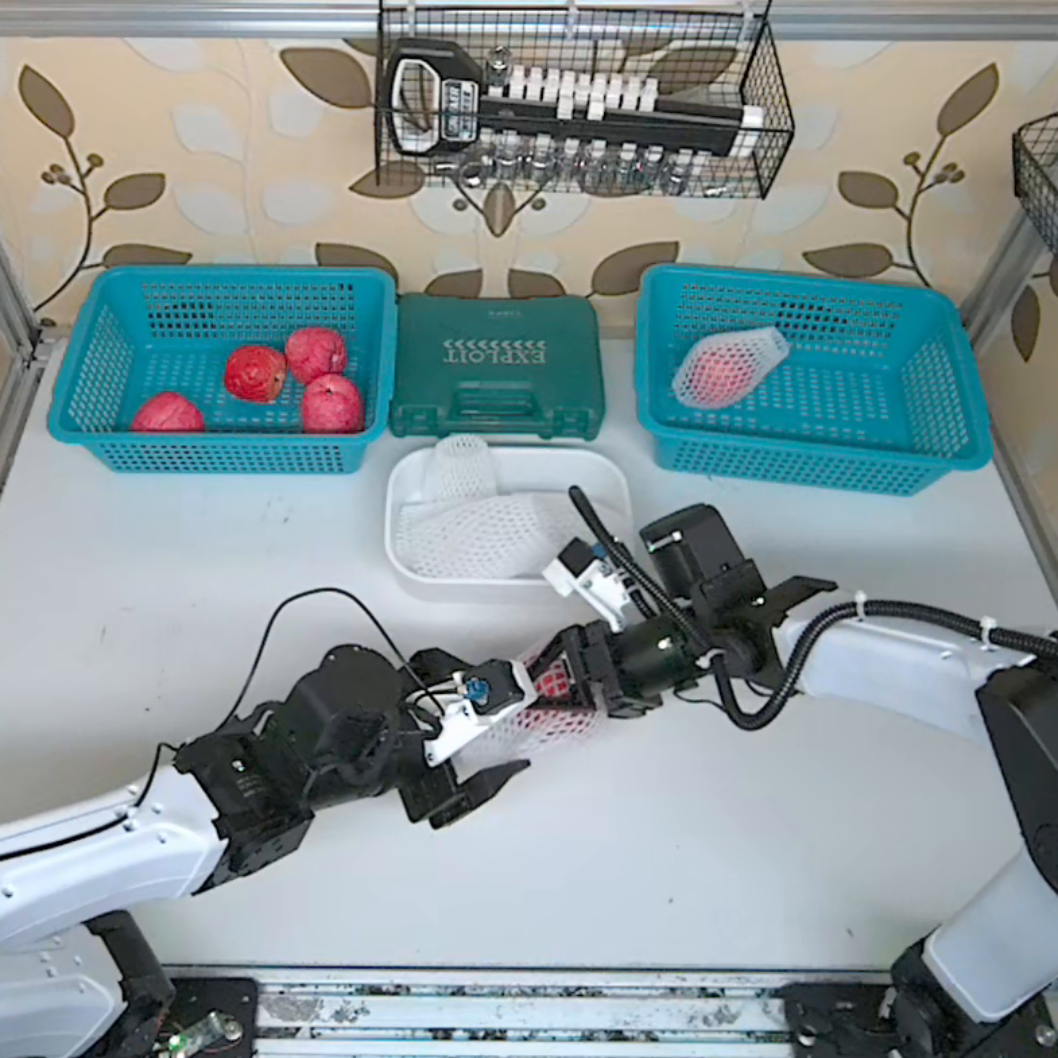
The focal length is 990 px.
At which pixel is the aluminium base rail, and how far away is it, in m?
(232, 1039), 0.744 m
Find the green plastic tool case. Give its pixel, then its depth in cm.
(464, 365), 114.0 cm
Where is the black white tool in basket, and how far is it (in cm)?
(523, 120), 84.8 cm
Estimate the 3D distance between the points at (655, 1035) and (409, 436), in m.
0.613
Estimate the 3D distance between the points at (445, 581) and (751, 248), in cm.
55.8
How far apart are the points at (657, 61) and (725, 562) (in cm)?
51.1
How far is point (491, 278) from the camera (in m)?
1.203
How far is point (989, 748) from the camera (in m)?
0.496
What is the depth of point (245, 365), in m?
1.121
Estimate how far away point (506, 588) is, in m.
0.927
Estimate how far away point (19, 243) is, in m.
1.172
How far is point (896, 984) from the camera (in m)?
0.692
